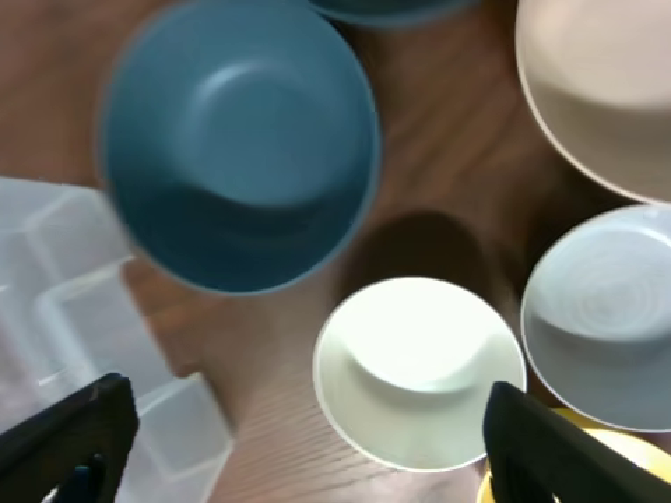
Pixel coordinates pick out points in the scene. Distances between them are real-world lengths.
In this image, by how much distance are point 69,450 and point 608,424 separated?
0.926 ft

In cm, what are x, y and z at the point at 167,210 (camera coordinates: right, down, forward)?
(-11.3, -2.8, 29.5)

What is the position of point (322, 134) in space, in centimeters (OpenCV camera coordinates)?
(-0.9, -7.7, 29.7)

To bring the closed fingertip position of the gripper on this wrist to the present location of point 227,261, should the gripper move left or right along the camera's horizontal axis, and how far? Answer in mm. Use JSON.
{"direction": "left", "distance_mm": 64}

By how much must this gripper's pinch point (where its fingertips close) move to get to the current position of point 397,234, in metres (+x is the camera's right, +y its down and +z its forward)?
(0.047, -0.046, 0.205)

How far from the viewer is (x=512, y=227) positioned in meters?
0.286

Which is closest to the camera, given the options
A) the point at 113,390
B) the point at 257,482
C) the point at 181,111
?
the point at 113,390

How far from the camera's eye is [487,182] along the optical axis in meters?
0.284

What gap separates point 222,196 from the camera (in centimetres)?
31.6

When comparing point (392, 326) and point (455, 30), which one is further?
point (392, 326)

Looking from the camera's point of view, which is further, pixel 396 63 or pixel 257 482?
pixel 257 482

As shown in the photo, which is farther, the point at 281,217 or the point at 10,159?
the point at 10,159

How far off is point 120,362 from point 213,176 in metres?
0.171

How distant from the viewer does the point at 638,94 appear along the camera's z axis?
0.860 ft

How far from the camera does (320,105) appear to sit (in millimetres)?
294

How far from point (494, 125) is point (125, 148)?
22.6cm

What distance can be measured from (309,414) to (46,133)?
296mm

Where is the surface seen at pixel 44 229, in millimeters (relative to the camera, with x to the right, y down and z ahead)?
(-213, -16, 316)

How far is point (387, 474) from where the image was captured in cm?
32.9

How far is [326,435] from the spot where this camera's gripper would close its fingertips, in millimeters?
259

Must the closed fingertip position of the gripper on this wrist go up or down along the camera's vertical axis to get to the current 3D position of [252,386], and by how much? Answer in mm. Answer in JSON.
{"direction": "down", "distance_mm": 67}

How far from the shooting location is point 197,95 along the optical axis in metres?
0.299

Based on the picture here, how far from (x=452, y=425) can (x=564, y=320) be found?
0.316 feet

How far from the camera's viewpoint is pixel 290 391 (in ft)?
1.094

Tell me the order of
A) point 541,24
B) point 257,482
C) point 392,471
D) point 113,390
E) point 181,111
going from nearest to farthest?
point 113,390 → point 541,24 → point 181,111 → point 392,471 → point 257,482

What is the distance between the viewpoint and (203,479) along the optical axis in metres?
0.361

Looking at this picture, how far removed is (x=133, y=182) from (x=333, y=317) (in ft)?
0.499
